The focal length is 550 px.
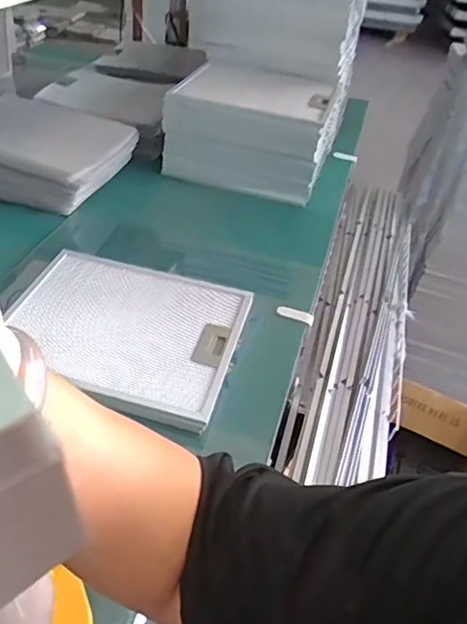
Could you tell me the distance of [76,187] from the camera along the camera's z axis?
1000mm

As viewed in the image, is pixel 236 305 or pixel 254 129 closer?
pixel 236 305

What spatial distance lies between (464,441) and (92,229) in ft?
3.115

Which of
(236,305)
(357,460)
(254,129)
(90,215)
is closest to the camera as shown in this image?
(236,305)

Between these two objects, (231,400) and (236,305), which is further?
(231,400)

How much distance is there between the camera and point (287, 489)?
13.93 inches

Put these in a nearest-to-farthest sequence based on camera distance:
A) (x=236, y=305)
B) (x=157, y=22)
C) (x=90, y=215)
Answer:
(x=236, y=305) < (x=90, y=215) < (x=157, y=22)

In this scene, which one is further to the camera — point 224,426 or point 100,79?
point 100,79

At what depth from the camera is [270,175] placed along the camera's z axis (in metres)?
1.153

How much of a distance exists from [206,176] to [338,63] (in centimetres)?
44.5

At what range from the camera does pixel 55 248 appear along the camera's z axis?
1140 mm

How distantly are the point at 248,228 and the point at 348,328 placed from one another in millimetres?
310

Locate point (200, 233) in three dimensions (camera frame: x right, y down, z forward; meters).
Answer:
(-0.077, -0.180, 1.260)

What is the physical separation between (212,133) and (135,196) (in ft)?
0.705

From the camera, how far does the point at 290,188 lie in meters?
1.172

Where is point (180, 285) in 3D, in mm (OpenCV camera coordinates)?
(-84, -42, 875)

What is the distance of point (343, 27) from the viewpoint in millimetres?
1227

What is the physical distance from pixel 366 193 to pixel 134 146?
0.647 meters

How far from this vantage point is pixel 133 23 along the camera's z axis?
175.0cm

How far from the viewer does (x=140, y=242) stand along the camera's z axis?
126.8 centimetres

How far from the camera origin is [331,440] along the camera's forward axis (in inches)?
39.37

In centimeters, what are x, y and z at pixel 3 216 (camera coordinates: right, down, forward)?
(-47.5, -19.6, 110.6)

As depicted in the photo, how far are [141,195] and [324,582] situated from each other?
1026 millimetres
